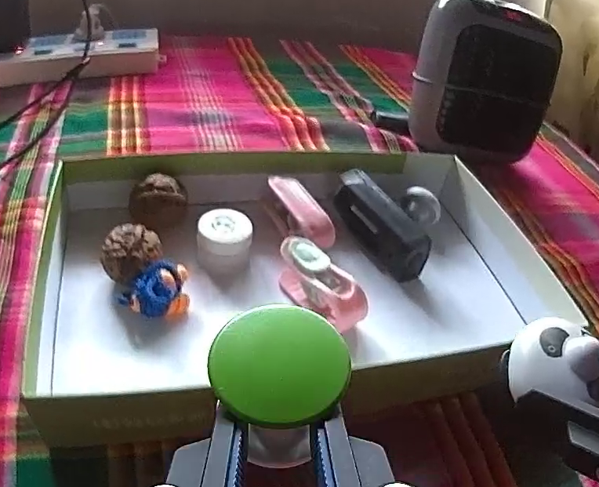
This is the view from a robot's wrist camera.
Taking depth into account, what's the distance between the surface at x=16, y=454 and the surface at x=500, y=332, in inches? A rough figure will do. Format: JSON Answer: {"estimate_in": 9}
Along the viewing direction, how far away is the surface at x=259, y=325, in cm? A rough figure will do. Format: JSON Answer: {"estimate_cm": 12}
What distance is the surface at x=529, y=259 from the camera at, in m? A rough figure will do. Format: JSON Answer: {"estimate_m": 0.24}
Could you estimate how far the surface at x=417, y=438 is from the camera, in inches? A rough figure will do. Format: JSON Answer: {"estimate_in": 7}
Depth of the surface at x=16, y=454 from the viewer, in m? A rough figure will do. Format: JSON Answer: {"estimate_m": 0.15}
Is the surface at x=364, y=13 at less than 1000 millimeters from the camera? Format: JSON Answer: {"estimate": true}
